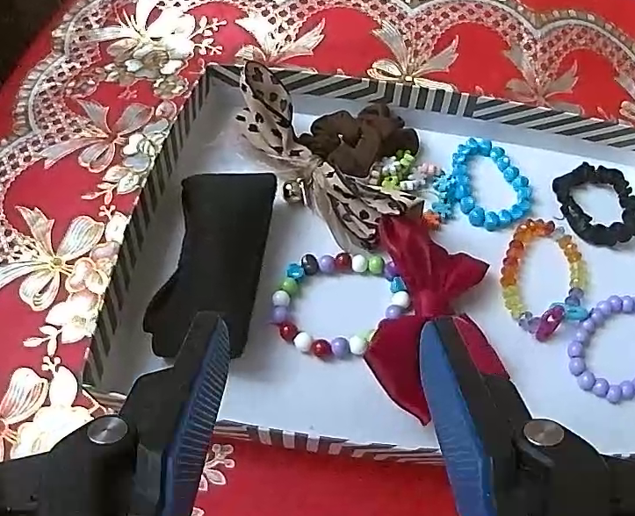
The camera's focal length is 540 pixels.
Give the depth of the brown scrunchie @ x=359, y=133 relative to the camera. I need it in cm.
32.0 centimeters
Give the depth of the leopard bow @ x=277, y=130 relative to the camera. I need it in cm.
31.9 centimeters
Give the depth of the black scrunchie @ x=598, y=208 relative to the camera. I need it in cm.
33.0 centimeters
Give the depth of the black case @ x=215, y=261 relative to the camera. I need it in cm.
26.2 centimeters
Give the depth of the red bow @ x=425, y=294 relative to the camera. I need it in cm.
26.9 centimeters
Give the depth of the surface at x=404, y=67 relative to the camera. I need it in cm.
39.7 centimeters
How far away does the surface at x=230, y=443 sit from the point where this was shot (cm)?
24.9 centimeters
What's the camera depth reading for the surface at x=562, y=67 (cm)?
39.9 centimeters
